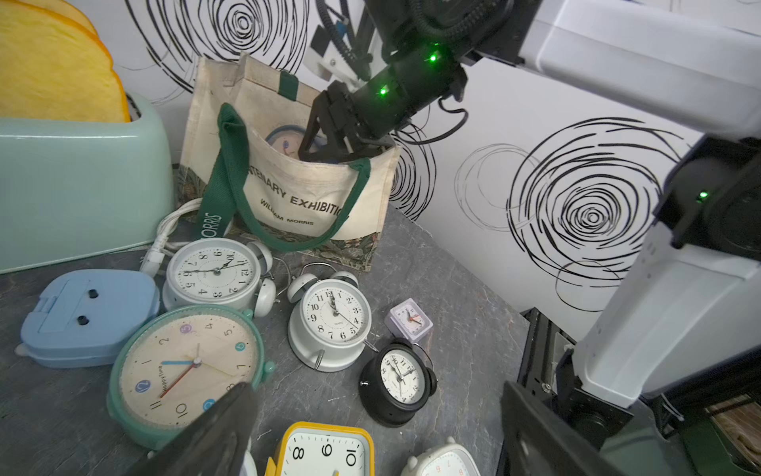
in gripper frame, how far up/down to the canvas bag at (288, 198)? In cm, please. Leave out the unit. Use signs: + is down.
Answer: 2.8
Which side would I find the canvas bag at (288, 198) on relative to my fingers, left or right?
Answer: left
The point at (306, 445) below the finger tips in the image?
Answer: yes
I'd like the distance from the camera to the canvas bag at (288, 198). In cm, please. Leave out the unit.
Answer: 36.5
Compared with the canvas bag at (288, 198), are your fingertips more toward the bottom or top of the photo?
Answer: bottom
